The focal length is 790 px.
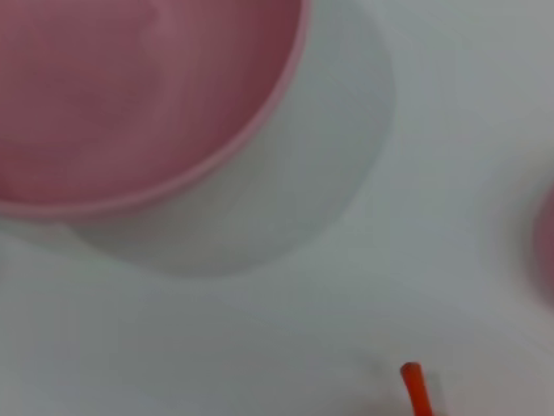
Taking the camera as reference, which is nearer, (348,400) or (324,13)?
(348,400)

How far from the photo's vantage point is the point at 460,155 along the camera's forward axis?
29.7 centimetres

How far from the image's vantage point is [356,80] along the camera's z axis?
1.069ft

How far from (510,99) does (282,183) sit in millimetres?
91

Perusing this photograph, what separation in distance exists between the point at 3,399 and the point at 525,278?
0.180 meters

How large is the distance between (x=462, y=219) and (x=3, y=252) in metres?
0.173

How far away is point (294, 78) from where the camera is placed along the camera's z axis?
33.2cm

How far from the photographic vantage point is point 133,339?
10.86 inches

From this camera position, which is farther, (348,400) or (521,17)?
(521,17)

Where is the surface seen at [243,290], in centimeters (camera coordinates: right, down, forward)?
(-1.2, 2.9, 28.0)

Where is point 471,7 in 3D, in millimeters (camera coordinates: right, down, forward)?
(81, -84, 337)

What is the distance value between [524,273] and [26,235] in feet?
0.604

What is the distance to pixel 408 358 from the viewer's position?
0.843ft

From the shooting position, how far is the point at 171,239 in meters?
0.297

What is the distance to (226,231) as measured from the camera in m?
0.295

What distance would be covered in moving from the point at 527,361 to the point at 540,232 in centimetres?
4.1

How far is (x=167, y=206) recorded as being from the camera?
305 mm

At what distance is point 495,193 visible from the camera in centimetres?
28.6

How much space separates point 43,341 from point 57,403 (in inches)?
0.97

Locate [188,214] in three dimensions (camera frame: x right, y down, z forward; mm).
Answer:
(-34, 3, 302)
